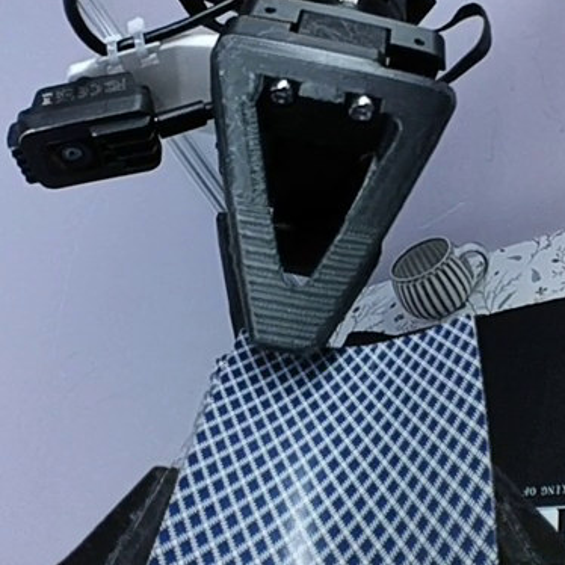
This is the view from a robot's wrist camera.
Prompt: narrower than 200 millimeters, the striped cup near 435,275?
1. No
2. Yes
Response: 2.

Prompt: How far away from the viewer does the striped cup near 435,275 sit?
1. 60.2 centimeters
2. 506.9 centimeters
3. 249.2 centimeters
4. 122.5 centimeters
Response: 1.

